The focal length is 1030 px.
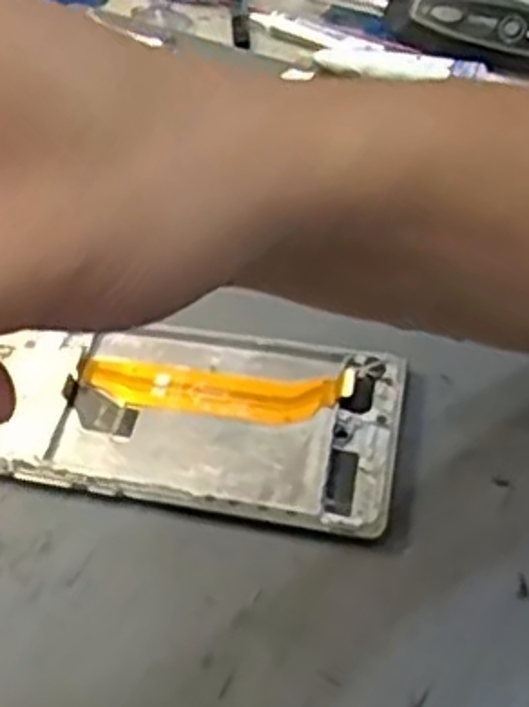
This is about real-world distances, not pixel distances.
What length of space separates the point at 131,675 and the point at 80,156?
189mm

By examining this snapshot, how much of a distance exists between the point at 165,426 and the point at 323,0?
29.5 centimetres

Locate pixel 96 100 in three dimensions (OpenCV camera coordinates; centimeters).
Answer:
(-2.6, -3.9, 15.6)

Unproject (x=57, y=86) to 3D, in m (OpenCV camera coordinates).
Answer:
(-0.031, -0.040, 0.151)

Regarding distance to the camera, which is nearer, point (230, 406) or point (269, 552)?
point (269, 552)

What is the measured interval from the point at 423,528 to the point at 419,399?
1.83 inches

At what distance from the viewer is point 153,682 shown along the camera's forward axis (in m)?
0.296

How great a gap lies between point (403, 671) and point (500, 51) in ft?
0.951

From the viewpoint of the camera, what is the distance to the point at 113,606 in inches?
12.27

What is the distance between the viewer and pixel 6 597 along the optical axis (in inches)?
12.30

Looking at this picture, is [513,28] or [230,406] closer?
[230,406]

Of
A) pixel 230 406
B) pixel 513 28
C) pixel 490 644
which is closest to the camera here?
pixel 490 644

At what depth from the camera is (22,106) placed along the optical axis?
0.479 feet

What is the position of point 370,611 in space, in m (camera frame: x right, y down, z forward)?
(0.029, 0.073, 0.310)

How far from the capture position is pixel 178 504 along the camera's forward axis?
0.330 metres

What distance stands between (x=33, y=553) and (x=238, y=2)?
336 millimetres

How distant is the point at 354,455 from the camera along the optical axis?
0.342 metres

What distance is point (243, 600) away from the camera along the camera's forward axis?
1.027 feet

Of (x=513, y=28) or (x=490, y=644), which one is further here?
(x=513, y=28)

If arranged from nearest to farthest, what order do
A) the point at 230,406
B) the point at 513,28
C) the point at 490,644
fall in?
the point at 490,644
the point at 230,406
the point at 513,28

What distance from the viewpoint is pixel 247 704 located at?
0.292m

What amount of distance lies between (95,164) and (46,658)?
0.625ft

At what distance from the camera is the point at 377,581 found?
31.6 cm
